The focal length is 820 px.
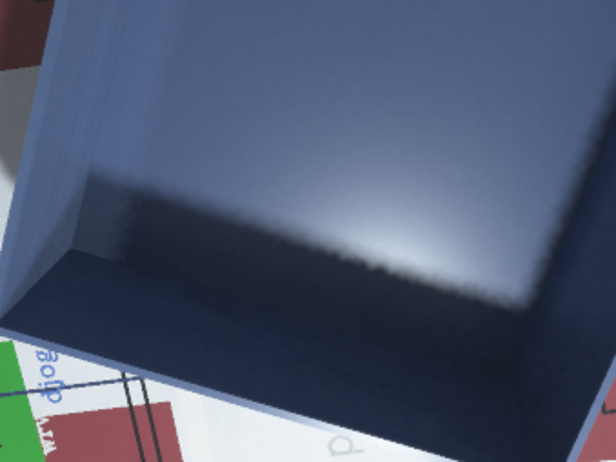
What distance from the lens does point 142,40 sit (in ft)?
1.066

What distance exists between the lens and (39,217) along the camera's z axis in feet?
0.940

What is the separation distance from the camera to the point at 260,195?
34.2cm

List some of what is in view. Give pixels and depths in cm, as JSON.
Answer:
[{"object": "bin", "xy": [387, 148], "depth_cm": 33.4}]

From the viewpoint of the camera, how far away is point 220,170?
339 mm

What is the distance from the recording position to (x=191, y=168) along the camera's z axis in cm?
33.9

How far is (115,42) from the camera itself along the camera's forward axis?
0.317m

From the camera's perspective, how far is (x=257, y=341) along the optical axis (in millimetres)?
323

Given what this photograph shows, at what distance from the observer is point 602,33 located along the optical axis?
318 mm
